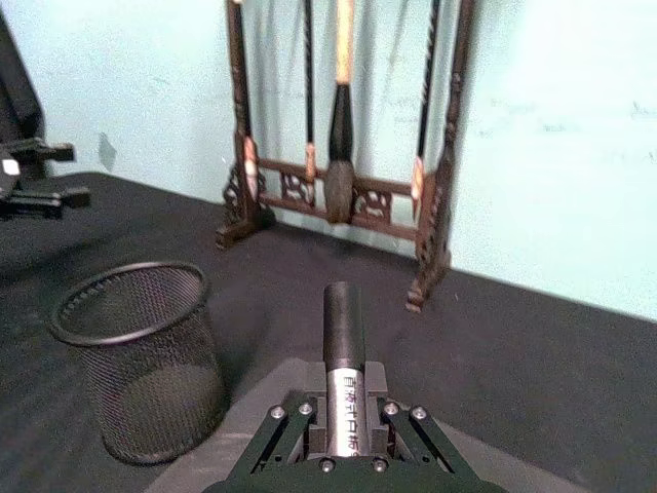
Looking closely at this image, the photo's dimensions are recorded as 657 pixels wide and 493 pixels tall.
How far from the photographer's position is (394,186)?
1.306 feet

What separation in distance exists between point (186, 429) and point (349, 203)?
0.839 ft

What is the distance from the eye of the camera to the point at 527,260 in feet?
1.341

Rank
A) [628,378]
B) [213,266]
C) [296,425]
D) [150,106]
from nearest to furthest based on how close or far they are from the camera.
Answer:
[296,425]
[628,378]
[213,266]
[150,106]

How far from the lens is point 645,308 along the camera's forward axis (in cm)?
36.5

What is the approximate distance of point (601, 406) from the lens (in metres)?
0.280

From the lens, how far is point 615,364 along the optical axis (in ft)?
1.038

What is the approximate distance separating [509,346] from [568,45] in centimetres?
25.2

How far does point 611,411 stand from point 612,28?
0.284 metres

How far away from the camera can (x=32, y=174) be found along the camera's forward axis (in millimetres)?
923

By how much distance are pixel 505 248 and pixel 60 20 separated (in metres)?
0.833

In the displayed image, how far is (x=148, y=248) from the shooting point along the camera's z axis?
1.664ft

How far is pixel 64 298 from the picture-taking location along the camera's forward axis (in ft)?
0.786

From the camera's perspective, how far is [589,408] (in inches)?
10.95

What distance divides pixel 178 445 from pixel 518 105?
15.01 inches

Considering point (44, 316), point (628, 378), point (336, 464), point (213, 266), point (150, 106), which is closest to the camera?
point (336, 464)

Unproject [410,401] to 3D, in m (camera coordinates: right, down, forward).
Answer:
(0.060, 0.110, 0.286)

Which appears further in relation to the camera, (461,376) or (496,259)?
(496,259)

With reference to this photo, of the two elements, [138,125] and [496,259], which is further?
[138,125]

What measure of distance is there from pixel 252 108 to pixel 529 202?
359 millimetres

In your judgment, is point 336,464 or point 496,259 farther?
point 496,259

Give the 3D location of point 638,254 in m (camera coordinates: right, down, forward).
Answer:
(0.275, 0.007, 0.353)

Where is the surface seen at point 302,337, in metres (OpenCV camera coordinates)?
(-0.020, 0.079, 0.350)
